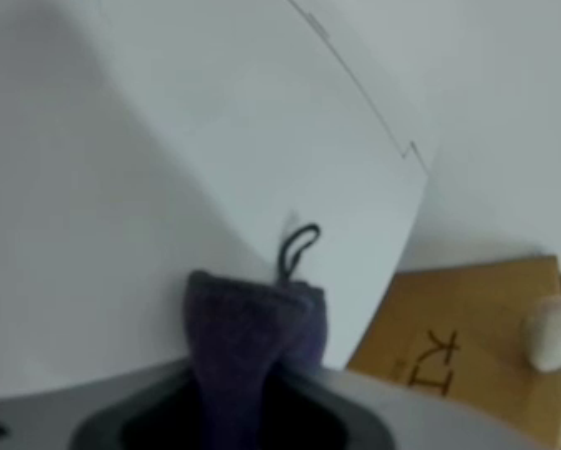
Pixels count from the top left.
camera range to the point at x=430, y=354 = 42.8 centimetres
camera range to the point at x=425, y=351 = 44.1 centimetres
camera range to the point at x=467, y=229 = 54.7 centimetres
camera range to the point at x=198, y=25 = 13.7 centimetres
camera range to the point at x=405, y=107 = 31.2 centimetres
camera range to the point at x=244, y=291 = 9.8 centimetres
